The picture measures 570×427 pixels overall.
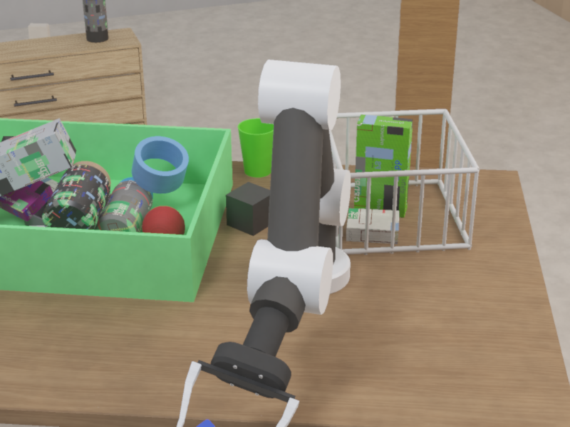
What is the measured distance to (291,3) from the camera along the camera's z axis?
542.3cm

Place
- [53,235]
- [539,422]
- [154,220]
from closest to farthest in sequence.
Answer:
1. [539,422]
2. [53,235]
3. [154,220]

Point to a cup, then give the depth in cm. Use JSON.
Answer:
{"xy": [256, 146], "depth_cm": 202.3}

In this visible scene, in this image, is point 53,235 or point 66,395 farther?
point 53,235

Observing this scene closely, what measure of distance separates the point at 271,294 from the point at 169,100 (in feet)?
10.053

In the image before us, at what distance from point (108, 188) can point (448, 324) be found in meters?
0.626

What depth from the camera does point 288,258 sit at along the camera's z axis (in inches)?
54.74

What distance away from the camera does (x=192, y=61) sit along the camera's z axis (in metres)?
4.719

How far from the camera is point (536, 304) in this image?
1.683 m

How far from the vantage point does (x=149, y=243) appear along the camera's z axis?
5.396 ft

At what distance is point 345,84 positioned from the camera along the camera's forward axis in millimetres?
4487

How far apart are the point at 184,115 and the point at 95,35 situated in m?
0.703

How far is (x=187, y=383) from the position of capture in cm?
129.8

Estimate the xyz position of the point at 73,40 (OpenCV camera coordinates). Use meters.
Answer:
(-0.728, -0.596, 3.622)

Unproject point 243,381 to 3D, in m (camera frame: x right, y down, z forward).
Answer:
(-0.052, 0.209, 1.310)

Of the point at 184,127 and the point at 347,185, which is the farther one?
the point at 184,127

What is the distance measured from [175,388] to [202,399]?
0.156 feet

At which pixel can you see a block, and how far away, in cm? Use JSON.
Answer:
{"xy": [248, 208], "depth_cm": 185.0}

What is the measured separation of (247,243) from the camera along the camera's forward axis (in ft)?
6.069
